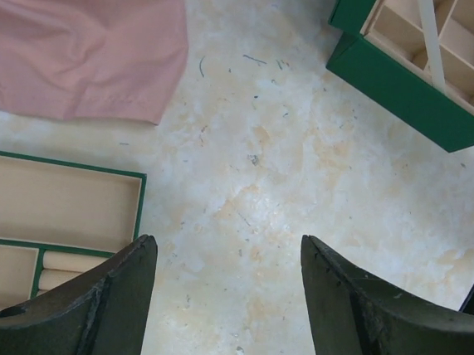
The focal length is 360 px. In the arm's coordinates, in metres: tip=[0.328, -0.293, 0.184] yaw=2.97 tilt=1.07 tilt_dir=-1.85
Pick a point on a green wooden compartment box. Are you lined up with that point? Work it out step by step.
Green wooden compartment box: at (22, 219)
Going straight down, the gripper lands at: (190, 257)
Error right in the picture ~ -0.134 m
Error up in the picture ~ 0.028 m
Picture right, in the arm's axes = (cos(yaw), sin(yaw)) = (cos(2.97), sin(2.97)) = (-0.985, 0.171)
Picture up, in the arm's axes = (-sin(yaw), cos(yaw)) = (-0.171, -0.985)
Move = error right * picture right + error up * picture up = -0.134 * (-0.985, 0.171) + 0.028 * (-0.171, -0.985) = (0.127, -0.050) m
Target = tip + move = (0.328, -0.293) + (0.127, -0.050) = (0.455, -0.343) m
Length of the move = sqrt(0.127**2 + (-0.050)**2) = 0.136 m
Lined up (within 0.02 m)? 0.136 >= 0.02, so no
